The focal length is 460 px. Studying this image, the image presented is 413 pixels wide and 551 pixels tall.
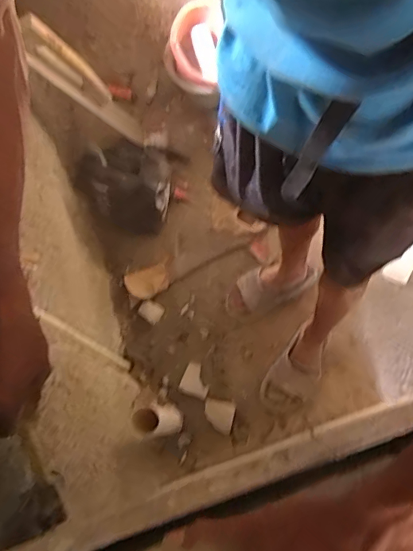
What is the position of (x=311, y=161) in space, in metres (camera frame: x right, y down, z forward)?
(0.114, -0.125, 0.497)

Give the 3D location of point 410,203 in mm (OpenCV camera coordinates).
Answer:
(247, -87, 552)

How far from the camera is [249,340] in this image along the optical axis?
1.28 meters

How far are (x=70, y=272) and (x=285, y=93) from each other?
0.95 metres

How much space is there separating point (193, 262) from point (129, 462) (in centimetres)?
56.8

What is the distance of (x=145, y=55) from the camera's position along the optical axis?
60.91 inches

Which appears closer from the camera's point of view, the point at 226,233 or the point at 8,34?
the point at 8,34

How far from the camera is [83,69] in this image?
124.9 centimetres

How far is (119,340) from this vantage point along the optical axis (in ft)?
4.17

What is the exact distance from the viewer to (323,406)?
3.947 feet

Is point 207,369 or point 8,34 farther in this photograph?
point 207,369

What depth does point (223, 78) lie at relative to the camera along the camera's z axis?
0.51 m

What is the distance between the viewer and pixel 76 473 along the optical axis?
67.1 cm

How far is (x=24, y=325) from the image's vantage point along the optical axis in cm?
41.4

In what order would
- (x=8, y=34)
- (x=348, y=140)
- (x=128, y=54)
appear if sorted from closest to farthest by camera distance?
(x=8, y=34) → (x=348, y=140) → (x=128, y=54)

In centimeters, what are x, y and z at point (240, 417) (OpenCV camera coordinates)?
(9.0, 37.5, 120.9)

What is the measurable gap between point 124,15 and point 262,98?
1.21 meters

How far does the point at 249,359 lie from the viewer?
1266mm

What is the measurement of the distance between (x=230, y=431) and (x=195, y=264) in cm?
47.8

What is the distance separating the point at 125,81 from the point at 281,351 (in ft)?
3.43

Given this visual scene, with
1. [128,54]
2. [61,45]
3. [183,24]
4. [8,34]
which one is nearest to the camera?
[8,34]

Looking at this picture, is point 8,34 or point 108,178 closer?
point 8,34

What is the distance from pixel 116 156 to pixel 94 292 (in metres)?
0.43
